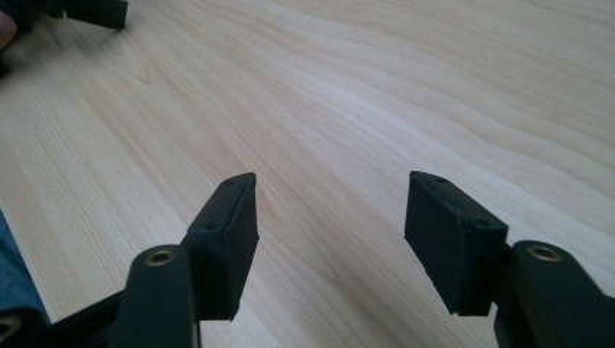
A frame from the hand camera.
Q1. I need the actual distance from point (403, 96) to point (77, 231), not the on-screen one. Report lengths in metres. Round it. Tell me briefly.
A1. Point (403, 96) and point (77, 231) sit about 0.21 m from each other.

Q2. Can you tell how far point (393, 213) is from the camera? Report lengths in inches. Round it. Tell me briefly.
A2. Point (393, 213) is at a depth of 6 in.

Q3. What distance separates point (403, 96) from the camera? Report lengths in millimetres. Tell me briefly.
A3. The estimated depth of point (403, 96) from the camera is 187 mm.

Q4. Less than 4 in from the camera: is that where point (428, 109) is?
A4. Nope

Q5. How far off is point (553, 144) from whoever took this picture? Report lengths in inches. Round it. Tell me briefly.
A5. Looking through the camera, point (553, 144) is about 6 in away.

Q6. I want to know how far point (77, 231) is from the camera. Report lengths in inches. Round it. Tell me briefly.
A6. The distance from the camera to point (77, 231) is 7 in.

